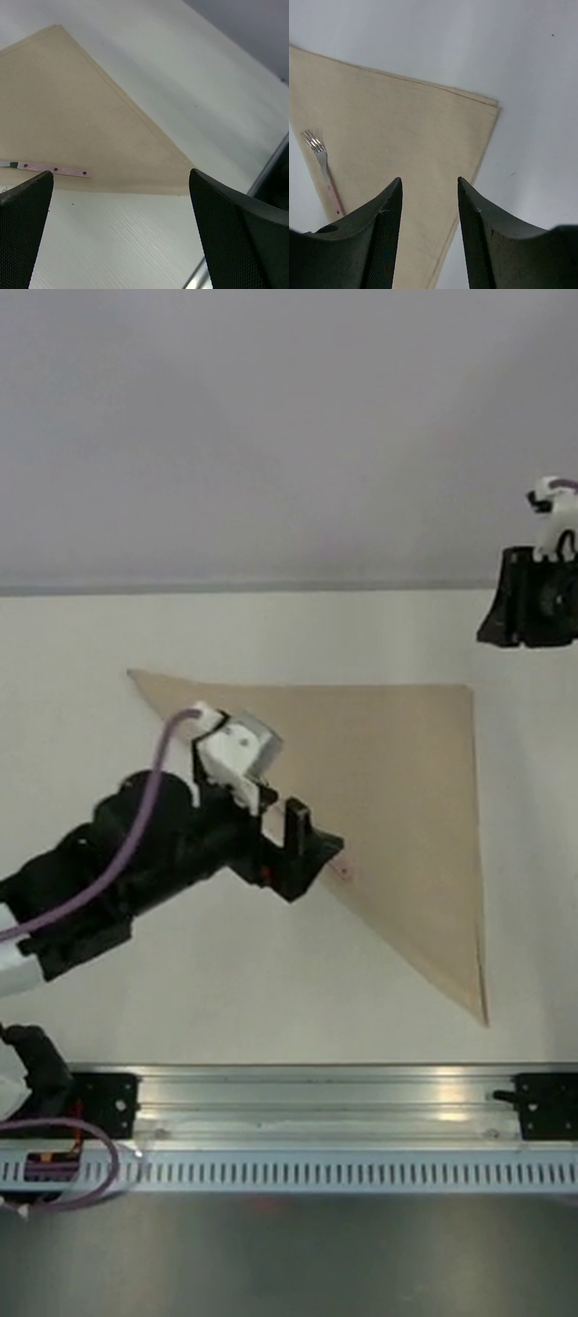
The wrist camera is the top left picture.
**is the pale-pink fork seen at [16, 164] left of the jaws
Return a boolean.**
True

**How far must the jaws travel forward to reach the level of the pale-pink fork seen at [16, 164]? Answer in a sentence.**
Moving straight along its axis, the tool tip reaches the level of the pale-pink fork seen at [16, 164] after 5.3in.

